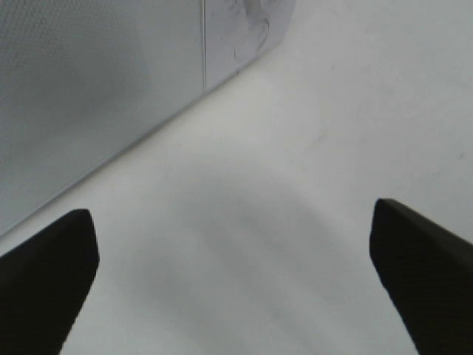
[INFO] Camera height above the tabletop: 0.269 metres
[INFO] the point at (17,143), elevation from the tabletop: 0.087 metres
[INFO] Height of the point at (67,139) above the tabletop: 0.065 metres
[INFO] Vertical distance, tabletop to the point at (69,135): 0.067 metres
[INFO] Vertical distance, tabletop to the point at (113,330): 0.000 metres
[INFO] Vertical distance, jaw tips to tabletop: 0.146 metres
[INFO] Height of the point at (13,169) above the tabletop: 0.068 metres
